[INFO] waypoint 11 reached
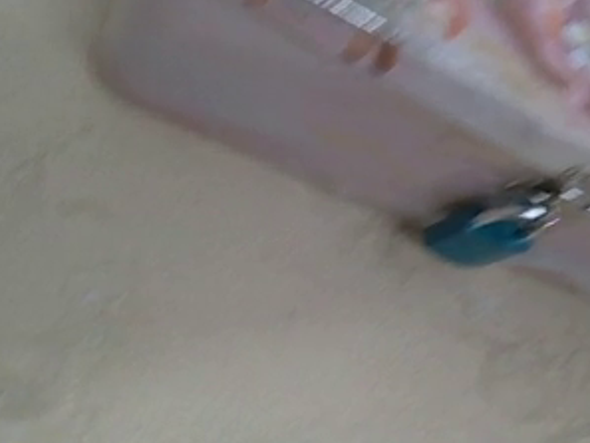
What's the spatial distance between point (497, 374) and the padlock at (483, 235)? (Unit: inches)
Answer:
~2.4in.
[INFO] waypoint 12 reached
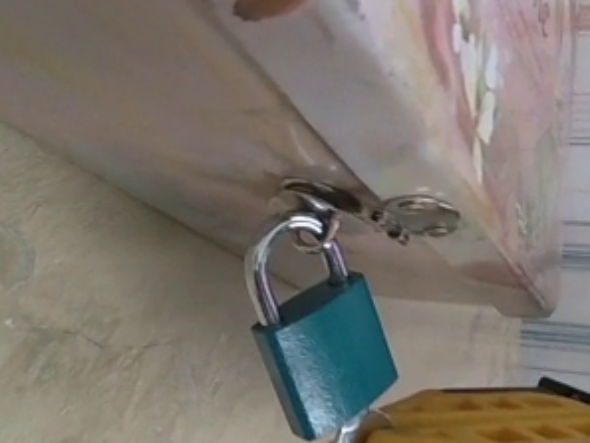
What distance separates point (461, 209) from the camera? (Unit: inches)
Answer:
~5.6in.
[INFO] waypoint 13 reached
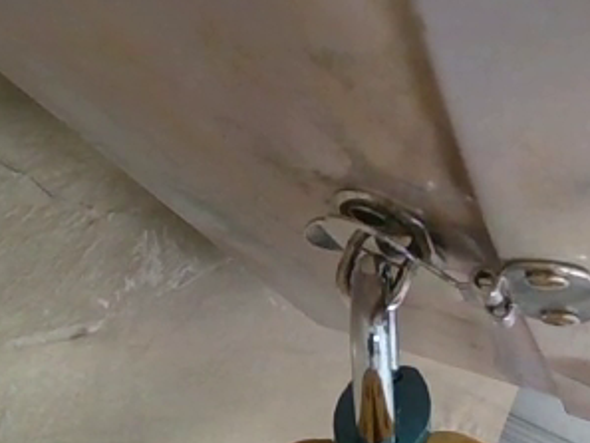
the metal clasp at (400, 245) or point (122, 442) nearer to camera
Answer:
The metal clasp at (400, 245).
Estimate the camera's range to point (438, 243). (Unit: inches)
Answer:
~3.4in.
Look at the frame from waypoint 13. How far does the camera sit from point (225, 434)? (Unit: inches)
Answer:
~9.7in.
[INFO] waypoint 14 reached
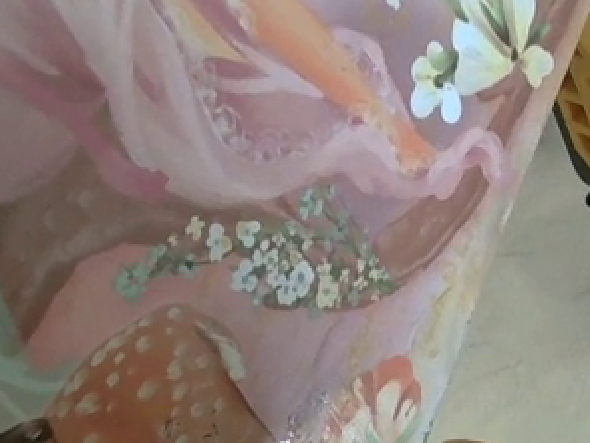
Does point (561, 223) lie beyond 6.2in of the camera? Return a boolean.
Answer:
True
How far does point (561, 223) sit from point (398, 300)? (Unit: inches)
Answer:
~8.9in.
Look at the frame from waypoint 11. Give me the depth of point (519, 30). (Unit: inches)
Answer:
~7.1in.
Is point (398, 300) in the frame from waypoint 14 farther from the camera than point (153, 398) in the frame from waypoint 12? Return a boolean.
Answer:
False
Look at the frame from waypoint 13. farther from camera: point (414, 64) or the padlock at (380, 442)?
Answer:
The padlock at (380, 442).
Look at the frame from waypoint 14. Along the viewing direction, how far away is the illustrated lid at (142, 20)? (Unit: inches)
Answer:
~3.2in.
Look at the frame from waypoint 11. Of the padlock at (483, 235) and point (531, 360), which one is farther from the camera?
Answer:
Point (531, 360).
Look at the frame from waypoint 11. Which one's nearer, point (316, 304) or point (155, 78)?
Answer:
Point (155, 78).
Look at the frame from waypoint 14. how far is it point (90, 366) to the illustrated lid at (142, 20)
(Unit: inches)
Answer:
~1.4in.
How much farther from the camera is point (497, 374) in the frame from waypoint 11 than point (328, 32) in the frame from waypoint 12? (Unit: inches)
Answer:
6.7in.
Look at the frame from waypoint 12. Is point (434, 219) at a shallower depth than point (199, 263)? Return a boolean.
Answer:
True
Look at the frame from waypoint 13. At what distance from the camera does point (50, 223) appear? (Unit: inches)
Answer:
~6.2in.
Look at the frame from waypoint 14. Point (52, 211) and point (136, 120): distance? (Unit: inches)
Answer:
~0.5in.
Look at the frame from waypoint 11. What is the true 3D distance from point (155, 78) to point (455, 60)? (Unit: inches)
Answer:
~3.1in.
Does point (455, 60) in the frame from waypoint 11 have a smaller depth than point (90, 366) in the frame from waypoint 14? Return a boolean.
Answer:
False
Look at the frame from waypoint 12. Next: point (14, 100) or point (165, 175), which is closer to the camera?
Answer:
Point (14, 100).
